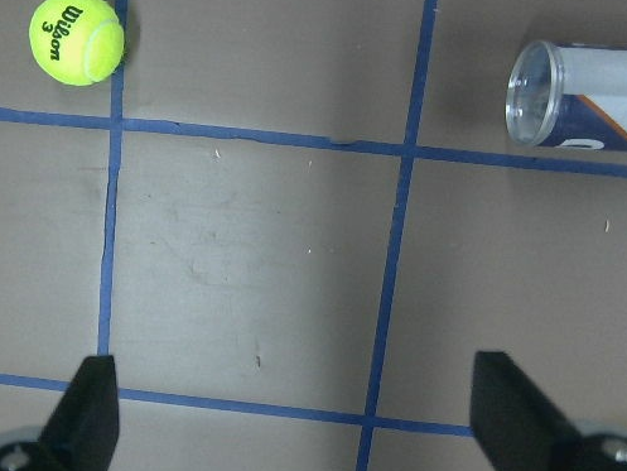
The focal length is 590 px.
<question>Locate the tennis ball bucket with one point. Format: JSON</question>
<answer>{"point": [582, 113]}</answer>
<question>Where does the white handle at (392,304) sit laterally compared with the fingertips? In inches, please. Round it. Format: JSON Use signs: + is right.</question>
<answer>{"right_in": null}</answer>
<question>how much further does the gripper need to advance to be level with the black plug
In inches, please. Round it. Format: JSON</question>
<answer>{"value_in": null}</answer>
